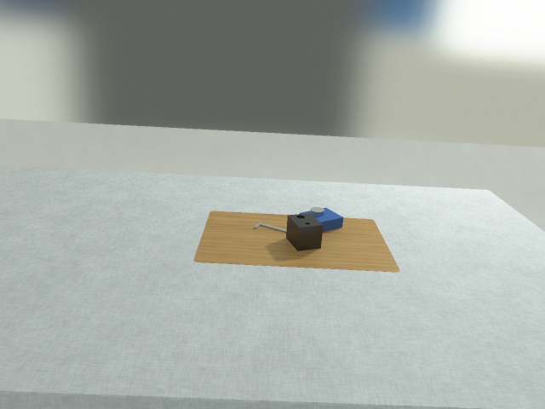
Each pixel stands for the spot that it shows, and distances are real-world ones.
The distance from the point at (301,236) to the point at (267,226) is 13.1 centimetres.
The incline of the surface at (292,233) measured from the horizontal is 90°.
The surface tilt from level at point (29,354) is 0°.
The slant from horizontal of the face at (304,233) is 90°.
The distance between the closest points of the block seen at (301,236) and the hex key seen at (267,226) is 2.1 centimetres.
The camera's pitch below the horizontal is 22°.
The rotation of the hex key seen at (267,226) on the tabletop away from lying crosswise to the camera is 28°.
